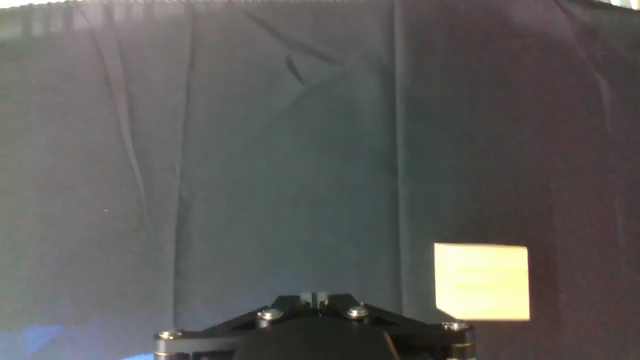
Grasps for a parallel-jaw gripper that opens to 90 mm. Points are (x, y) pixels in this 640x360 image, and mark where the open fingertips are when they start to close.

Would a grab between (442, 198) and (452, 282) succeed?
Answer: No

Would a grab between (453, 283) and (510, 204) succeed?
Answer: No

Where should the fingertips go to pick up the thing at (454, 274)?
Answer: [[470, 237], [482, 323]]

